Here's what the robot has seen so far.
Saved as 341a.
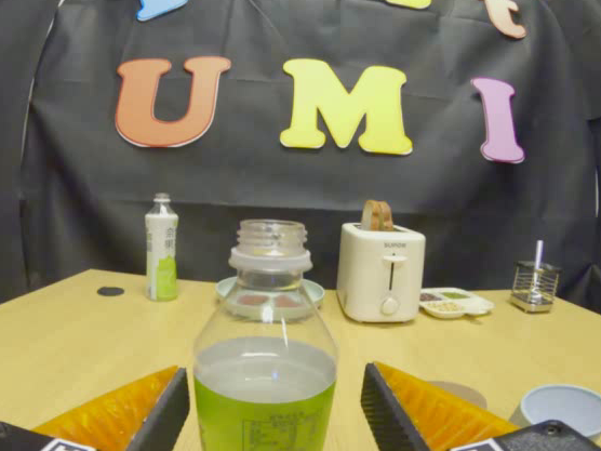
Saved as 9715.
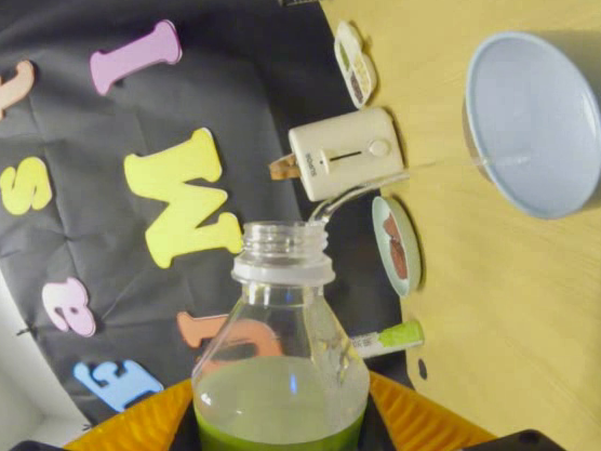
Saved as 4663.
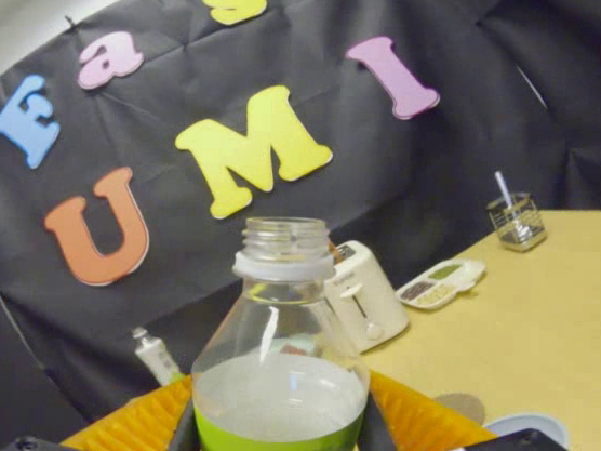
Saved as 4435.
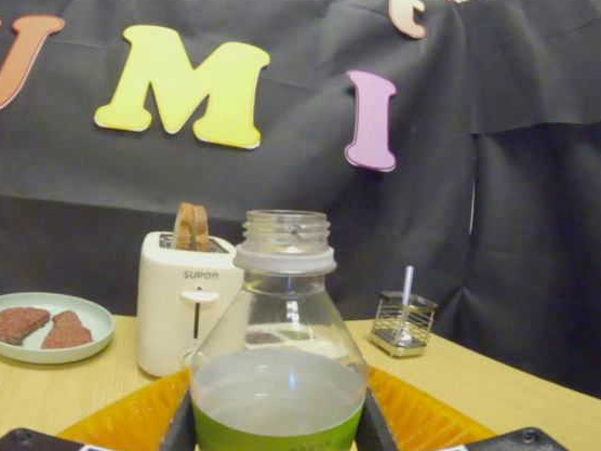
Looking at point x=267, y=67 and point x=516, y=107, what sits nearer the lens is point x=267, y=67.
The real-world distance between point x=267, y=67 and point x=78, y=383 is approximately 74.6 cm.
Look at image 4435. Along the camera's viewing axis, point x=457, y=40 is 102.8 cm out.
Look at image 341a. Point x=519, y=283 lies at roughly 62.5 cm from the camera.
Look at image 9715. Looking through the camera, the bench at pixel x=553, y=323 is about 24.3 cm away.
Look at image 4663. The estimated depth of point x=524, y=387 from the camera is 26.7 cm.
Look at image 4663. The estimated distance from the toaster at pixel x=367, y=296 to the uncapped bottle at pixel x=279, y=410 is 43.9 cm.
